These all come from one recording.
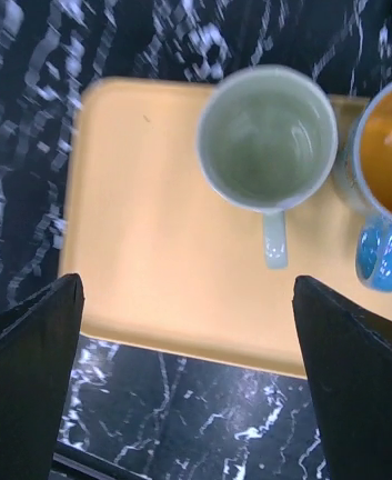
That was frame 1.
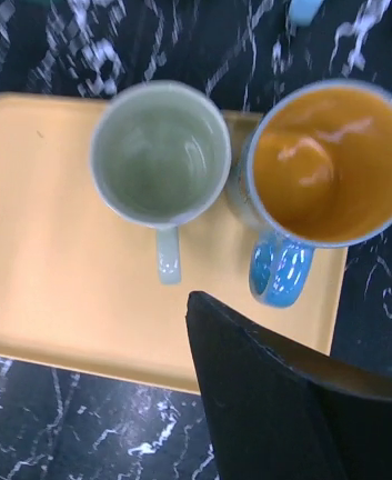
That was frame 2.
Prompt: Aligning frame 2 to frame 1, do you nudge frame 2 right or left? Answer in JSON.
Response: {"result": "right"}

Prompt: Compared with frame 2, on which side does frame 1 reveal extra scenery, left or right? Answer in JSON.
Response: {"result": "left"}

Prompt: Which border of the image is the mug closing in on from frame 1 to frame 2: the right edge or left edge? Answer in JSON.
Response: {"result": "left edge"}

